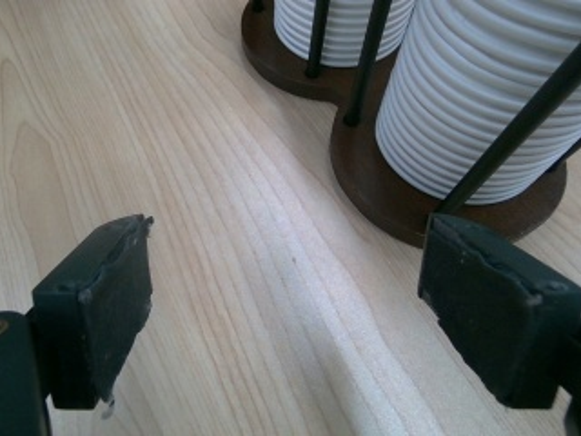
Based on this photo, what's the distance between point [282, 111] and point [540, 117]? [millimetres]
132 mm
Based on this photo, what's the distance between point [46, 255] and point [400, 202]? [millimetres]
162 mm
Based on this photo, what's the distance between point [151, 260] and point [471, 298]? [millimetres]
133 mm
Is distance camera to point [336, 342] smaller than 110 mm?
no
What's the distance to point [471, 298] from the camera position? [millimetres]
83 mm
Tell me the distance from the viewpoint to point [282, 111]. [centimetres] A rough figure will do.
22 cm
